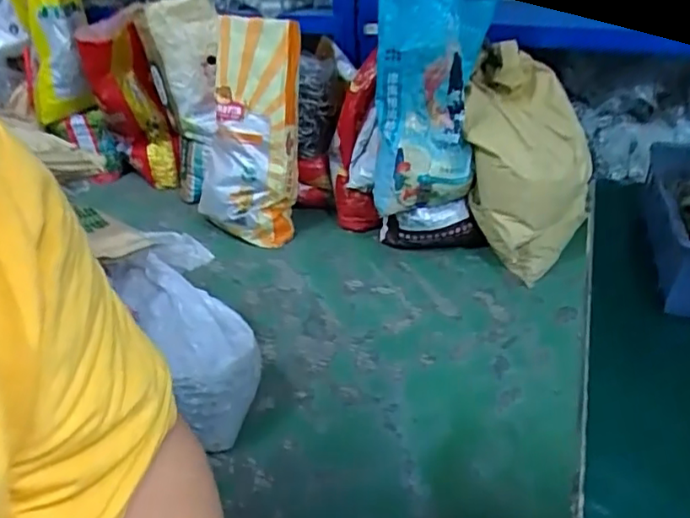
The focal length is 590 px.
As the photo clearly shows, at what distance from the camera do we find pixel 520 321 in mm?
1378

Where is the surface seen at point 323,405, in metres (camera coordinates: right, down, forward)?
(-0.047, 0.318, 1.271)

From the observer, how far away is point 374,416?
1236mm

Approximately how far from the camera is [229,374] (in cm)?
116.5

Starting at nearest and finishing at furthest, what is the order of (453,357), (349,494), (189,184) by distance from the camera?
(349,494)
(453,357)
(189,184)

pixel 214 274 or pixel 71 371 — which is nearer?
pixel 71 371

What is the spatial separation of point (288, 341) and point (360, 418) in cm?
34.3

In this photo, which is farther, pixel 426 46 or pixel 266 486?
pixel 426 46

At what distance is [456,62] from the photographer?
4.007 feet

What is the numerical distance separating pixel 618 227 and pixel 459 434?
0.841 m

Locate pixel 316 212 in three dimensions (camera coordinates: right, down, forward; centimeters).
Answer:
(-10.3, -17.1, 213.7)

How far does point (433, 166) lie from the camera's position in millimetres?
1523

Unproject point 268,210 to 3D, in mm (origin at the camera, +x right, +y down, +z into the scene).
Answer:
(-248, -158, 1905)

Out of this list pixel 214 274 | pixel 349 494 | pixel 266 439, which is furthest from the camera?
pixel 214 274

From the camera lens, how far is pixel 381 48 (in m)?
1.171

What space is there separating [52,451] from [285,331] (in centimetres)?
134.6

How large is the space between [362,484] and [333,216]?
3.759 feet

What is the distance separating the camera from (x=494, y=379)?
126.8cm

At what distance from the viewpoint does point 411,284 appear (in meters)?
1.598

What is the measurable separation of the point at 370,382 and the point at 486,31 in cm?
81.7

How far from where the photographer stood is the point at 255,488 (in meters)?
1.120

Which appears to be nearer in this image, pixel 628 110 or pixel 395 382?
pixel 395 382

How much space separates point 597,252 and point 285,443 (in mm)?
932
